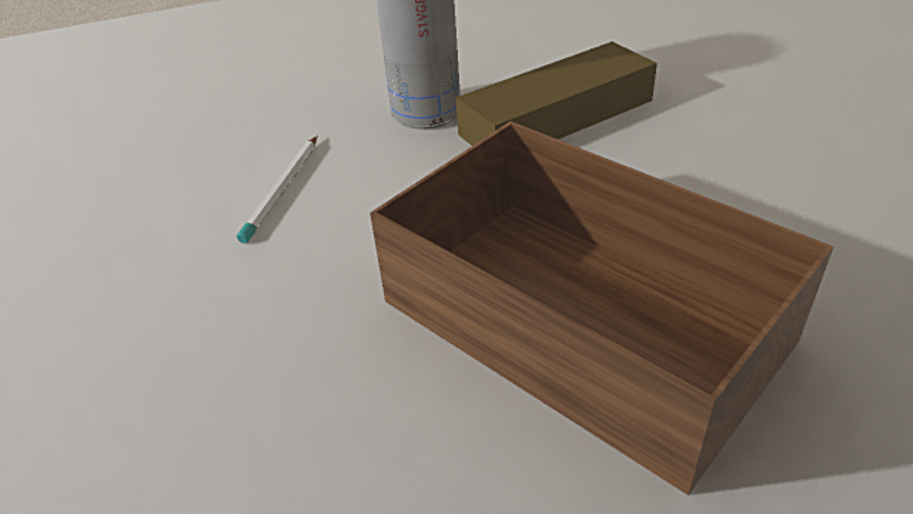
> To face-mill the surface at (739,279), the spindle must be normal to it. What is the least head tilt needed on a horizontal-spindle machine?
0 degrees
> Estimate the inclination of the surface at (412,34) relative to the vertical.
0 degrees
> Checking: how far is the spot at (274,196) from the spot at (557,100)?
7.8 in
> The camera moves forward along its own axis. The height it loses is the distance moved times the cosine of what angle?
50 degrees
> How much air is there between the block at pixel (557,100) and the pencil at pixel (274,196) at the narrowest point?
4.0 in
